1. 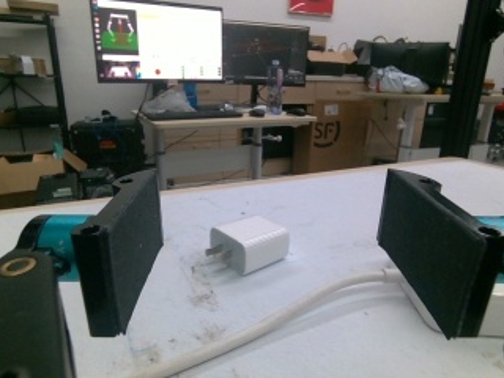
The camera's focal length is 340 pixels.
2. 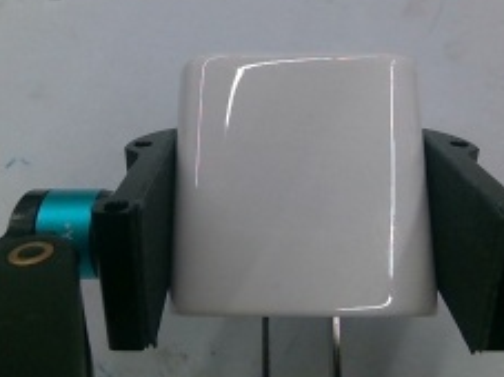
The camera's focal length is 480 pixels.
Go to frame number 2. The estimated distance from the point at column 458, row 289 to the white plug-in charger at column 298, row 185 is 0.03 m.
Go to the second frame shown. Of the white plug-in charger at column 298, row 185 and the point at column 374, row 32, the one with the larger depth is the point at column 374, row 32.
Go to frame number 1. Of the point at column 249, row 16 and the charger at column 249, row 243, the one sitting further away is the point at column 249, row 16.
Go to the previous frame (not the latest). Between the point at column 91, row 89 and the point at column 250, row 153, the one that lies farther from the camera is the point at column 91, row 89.
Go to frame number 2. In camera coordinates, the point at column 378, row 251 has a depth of 0.08 m.
